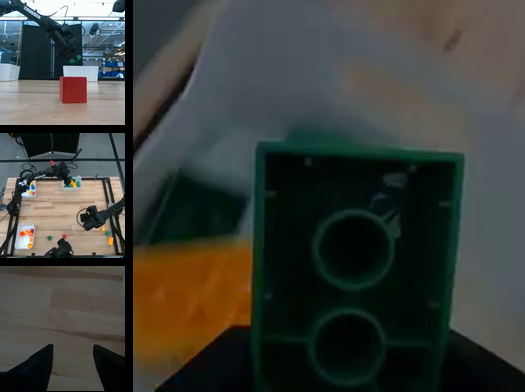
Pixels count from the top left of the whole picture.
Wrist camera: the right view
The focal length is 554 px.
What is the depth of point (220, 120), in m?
0.21
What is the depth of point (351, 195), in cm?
8.9
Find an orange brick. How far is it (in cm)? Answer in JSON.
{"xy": [186, 299], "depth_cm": 16.9}
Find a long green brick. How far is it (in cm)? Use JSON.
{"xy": [358, 289], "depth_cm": 9.0}
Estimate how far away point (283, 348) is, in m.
0.09
